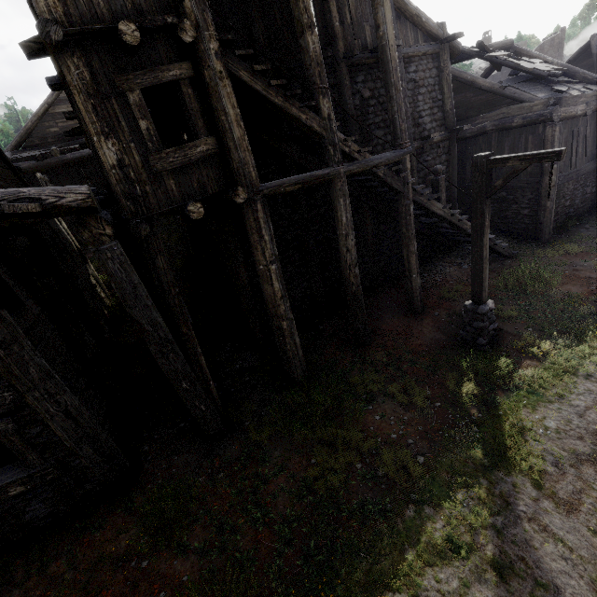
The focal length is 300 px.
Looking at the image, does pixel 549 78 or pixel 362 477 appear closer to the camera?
pixel 362 477

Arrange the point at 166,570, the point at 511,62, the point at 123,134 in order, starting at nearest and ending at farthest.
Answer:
the point at 166,570 → the point at 123,134 → the point at 511,62

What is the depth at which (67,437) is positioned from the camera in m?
5.36

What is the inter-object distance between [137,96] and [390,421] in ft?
25.9

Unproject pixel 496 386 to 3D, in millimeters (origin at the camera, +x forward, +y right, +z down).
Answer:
(6762, 4490, 1997)

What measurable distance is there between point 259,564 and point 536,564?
3.76 metres

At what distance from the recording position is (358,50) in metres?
9.24

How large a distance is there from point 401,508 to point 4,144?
143 ft

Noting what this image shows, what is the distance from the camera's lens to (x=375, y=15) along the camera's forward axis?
705 cm

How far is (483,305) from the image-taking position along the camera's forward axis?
761cm

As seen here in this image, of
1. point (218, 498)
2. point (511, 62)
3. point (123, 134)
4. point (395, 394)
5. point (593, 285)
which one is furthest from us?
point (511, 62)

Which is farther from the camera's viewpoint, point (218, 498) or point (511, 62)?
point (511, 62)

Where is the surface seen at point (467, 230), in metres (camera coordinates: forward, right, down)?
(10.38, 5.88, -2.35)

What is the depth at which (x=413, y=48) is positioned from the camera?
1009cm

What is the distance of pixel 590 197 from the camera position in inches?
567

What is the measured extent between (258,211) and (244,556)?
604cm

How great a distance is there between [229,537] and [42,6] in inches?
338

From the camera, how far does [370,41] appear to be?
30.8 feet

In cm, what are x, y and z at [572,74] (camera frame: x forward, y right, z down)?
(1379, 1265, -1036)

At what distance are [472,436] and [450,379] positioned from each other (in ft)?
4.85

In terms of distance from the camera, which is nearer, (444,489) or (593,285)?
(444,489)

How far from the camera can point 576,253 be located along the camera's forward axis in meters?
11.6

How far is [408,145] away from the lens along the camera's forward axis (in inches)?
318
